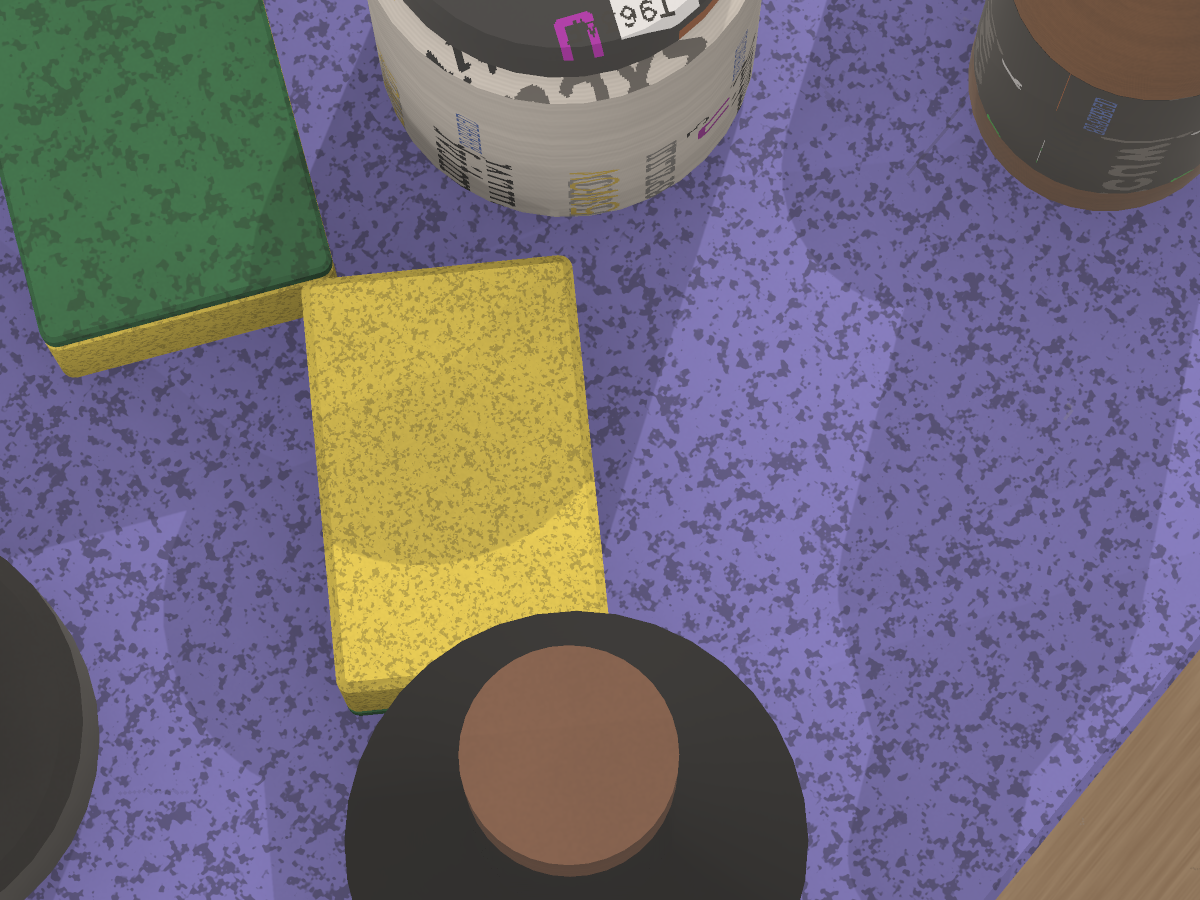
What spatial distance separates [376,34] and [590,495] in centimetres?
10.4

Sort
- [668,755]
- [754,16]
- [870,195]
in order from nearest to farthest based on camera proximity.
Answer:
[668,755], [754,16], [870,195]

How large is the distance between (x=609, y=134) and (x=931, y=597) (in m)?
0.127

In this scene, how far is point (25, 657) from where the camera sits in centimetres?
82.0

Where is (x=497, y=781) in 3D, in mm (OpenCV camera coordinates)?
(-14, 45, 548)

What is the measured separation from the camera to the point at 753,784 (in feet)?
2.108

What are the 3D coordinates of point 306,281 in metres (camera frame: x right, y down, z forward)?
(-0.061, -0.035, 0.841)

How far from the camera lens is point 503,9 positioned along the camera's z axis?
0.766 metres

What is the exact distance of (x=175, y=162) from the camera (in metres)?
0.839

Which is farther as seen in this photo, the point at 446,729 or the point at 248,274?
the point at 248,274

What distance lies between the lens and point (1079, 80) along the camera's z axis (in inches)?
31.15

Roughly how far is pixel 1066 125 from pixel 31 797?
250 mm

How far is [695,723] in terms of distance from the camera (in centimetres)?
63.3

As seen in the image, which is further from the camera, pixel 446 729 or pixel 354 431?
pixel 354 431

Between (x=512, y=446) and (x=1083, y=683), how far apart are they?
0.133 metres

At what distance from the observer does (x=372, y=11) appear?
813 mm

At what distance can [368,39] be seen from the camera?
88.2 cm

